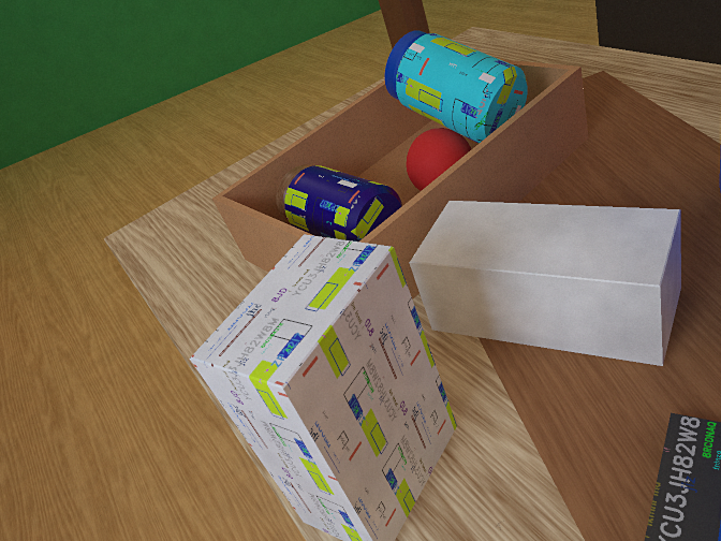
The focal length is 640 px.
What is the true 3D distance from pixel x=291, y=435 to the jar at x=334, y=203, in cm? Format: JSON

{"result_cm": 27.6}

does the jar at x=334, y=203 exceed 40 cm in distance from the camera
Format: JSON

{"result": true}

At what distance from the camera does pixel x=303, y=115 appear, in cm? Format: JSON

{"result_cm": 285.0}

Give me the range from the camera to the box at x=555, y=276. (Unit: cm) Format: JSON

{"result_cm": 38.9}

